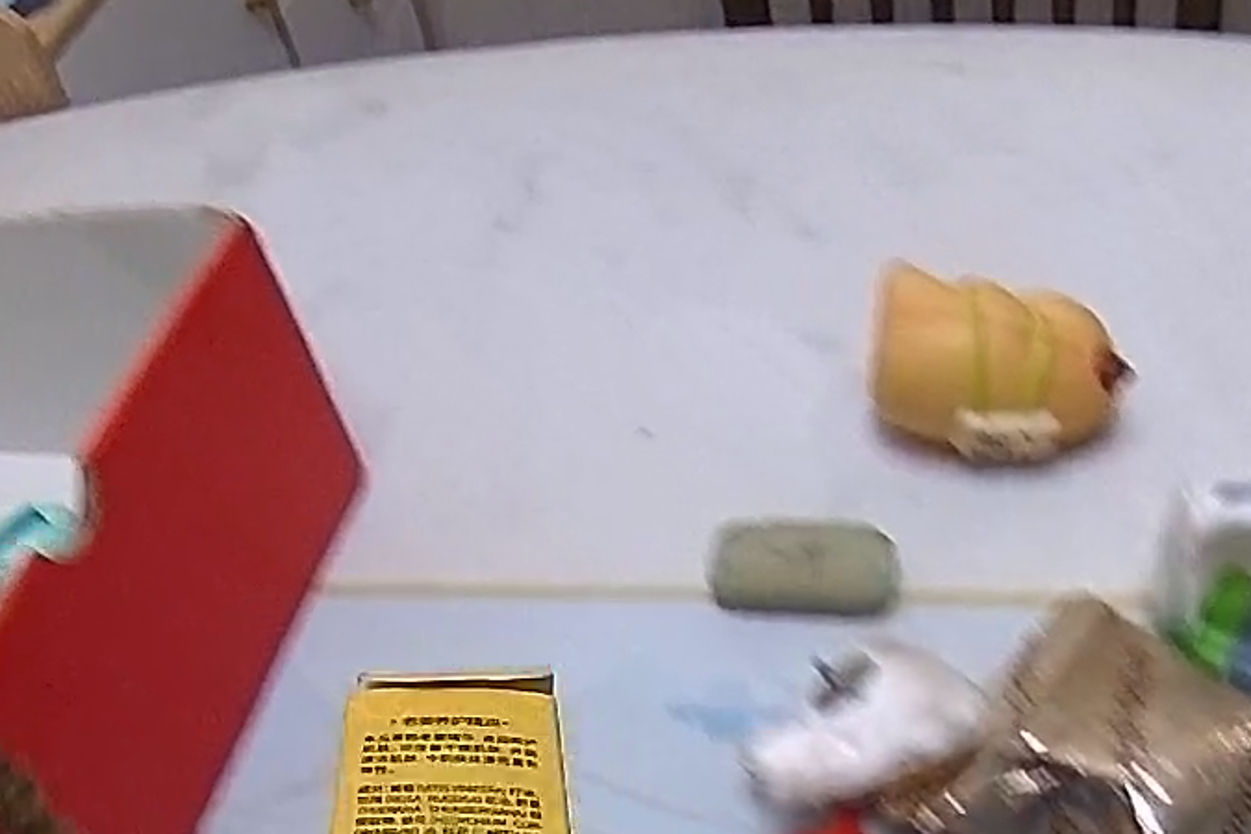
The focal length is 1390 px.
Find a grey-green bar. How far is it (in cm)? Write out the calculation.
Position in the image: (807, 568)
Opposite edges: (707, 569), (901, 569)
Size in pixels = 901 - 707 = 194 px
Physical size ~ 5.1 cm
Distance = focal length * physical size / size in pixels = 1390 * 5.1 / 194 = 36.5 cm
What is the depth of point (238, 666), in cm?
37.2
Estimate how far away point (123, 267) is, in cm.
38.3
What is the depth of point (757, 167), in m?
0.472
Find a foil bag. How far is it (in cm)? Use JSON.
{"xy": [1149, 781], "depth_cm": 25.9}
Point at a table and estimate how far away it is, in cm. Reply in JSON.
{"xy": [649, 225], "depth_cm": 46.8}
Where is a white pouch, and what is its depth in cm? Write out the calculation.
Position in the image: (871, 734)
Opposite edges: (750, 776), (964, 678)
Size in pixels = sqrt((964 - 750)**2 + (776 - 678)**2) = 235 px
Physical size ~ 5.3 cm
Distance = focal length * physical size / size in pixels = 1390 * 5.3 / 235 = 31.3 cm
